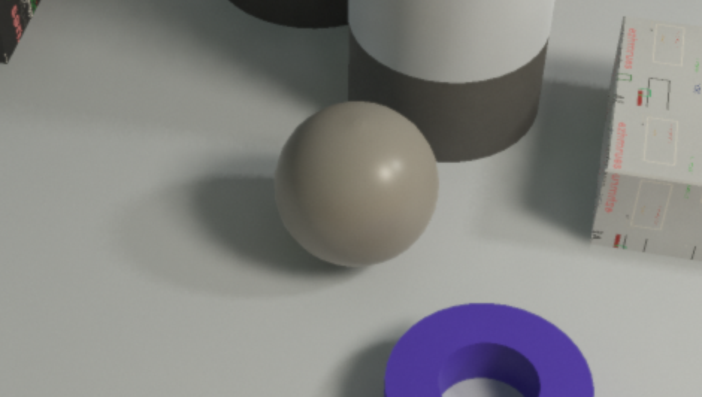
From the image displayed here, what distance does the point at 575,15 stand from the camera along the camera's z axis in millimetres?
585

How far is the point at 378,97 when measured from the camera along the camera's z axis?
1.683 feet

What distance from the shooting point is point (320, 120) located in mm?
459

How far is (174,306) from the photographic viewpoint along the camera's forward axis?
0.471 meters

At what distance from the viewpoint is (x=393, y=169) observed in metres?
0.448

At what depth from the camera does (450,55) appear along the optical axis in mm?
484
